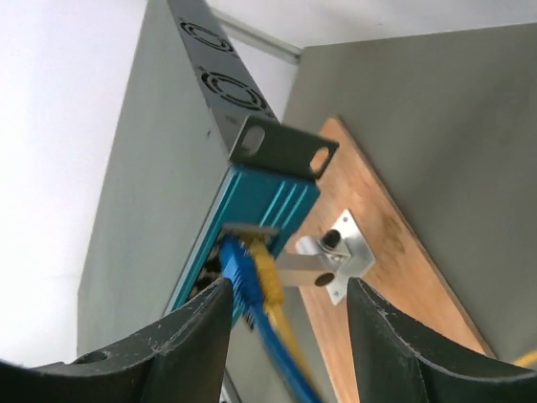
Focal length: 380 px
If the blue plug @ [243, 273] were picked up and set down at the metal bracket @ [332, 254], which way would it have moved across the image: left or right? Right
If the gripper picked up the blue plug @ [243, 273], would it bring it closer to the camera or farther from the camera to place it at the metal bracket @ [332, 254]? Farther
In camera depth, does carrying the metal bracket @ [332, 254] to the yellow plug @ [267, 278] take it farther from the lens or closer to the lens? Closer
